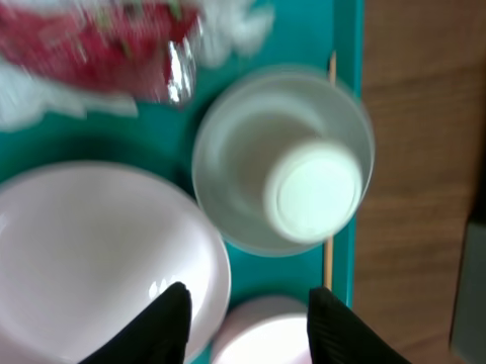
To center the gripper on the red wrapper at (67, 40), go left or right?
Left.
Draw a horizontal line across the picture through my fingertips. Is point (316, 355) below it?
Yes.
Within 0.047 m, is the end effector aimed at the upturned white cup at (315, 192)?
Yes.
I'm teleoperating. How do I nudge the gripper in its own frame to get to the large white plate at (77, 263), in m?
0.12 m left, 0.09 m down, 0.12 m forward.
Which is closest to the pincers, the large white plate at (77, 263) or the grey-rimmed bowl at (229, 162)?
The grey-rimmed bowl.
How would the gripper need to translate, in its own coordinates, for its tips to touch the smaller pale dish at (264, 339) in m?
0.01 m right, 0.15 m down, 0.10 m forward.
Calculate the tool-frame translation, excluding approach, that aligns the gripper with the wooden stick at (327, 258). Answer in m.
0.07 m right, 0.11 m down.
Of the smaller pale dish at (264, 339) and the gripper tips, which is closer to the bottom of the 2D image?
The smaller pale dish at (264, 339).
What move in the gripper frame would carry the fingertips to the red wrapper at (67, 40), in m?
0.10 m left, 0.06 m up, 0.12 m forward.
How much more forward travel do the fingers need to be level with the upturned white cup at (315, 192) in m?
Around 0.08 m.
